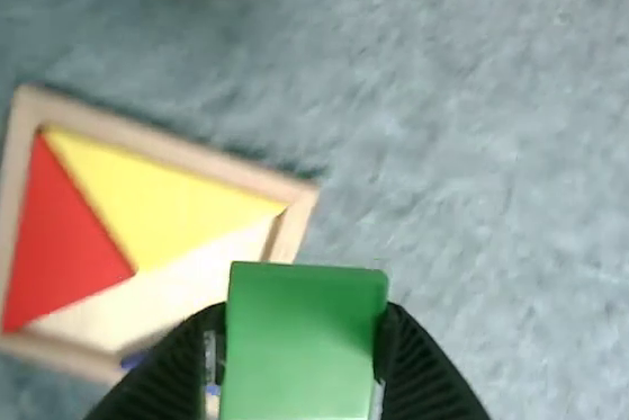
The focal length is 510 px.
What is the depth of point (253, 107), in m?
0.202
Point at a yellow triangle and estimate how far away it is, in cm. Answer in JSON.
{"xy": [160, 212], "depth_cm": 20.8}
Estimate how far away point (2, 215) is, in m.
0.209
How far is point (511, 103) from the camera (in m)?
0.202
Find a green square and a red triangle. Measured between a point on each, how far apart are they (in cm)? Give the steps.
Green square: at (299, 320), depth: about 11.8 cm
Red triangle: at (68, 258), depth: about 21.5 cm
Gap across the image: about 10.1 cm
Depth gap = 21.5 - 11.8 = 9.7 cm
Straight-line distance = sqrt(gap across the image^2 + depth gap^2) = sqrt(10.1^2 + 9.7^2) = 14.0 cm
